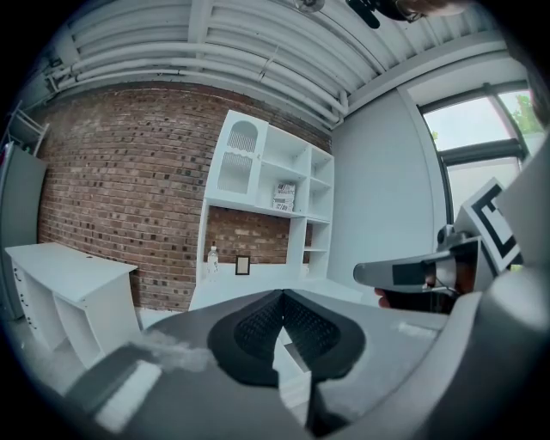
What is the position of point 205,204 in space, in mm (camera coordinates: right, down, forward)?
(-412, -87, 693)

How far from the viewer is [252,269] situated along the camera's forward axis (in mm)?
995

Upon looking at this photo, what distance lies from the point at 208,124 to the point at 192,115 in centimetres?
18.2

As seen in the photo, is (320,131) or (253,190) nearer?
(253,190)

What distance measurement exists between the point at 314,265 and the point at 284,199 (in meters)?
0.66

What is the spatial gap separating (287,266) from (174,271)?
923mm

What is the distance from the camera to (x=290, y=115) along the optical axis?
129.7cm

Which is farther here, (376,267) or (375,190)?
(375,190)

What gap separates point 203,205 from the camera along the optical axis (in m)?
0.67

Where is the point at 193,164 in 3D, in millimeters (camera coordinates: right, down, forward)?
(-666, -445, 889)

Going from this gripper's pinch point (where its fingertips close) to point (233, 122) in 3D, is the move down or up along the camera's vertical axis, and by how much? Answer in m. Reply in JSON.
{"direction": "up", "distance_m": 0.707}

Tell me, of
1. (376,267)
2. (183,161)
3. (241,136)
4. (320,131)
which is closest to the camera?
(376,267)

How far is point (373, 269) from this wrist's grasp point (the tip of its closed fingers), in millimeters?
97

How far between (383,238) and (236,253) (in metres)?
1.27

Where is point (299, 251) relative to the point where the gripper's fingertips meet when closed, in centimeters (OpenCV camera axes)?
(16.6, 18.9, 86.4)

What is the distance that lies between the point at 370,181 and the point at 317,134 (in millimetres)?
918

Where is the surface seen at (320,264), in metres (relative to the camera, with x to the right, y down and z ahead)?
(0.387, 0.399, 1.099)

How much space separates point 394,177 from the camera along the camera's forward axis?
0.89 m

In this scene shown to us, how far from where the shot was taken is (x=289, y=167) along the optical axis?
1182 mm

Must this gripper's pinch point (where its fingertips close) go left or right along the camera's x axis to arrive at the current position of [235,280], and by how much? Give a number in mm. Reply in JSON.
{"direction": "left", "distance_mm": 288}

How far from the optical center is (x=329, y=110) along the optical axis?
1217 mm

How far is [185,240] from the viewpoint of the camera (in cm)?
85.9

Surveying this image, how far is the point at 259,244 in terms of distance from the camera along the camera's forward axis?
1114 mm

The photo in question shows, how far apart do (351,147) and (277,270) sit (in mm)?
1579

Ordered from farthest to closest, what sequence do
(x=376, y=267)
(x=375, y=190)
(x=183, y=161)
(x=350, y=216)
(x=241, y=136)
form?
(x=350, y=216)
(x=375, y=190)
(x=183, y=161)
(x=241, y=136)
(x=376, y=267)

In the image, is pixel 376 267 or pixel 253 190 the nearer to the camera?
pixel 376 267

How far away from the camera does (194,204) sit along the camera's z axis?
0.90 meters
